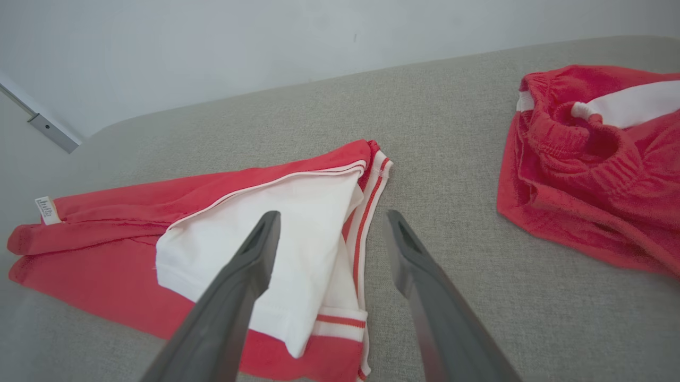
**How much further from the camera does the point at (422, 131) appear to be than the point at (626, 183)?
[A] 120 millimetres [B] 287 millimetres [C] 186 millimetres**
A

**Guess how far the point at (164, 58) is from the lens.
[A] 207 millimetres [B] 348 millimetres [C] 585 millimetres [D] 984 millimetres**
C

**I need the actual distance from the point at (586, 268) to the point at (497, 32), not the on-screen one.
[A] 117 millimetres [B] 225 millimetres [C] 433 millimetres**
C

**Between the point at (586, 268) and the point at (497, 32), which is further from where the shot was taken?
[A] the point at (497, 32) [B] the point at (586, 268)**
A

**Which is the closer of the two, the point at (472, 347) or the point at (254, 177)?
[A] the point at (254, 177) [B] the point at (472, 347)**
B

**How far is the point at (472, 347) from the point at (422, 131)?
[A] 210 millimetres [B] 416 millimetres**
A

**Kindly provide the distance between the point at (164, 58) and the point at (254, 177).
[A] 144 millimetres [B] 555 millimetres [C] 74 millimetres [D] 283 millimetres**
B

